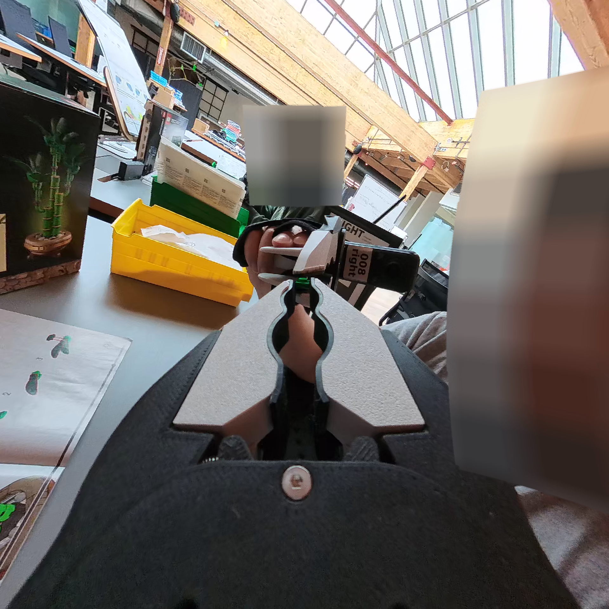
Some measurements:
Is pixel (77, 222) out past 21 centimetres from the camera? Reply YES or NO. YES
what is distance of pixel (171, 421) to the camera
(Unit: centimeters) 6.5 centimetres
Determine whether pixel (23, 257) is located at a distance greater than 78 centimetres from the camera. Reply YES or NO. NO
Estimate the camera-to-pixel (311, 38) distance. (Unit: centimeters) 483.7 centimetres
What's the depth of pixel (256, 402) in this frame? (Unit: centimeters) 6.9 centimetres
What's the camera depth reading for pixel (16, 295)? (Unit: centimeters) 37.1 centimetres
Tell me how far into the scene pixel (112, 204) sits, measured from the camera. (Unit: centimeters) 70.6 centimetres
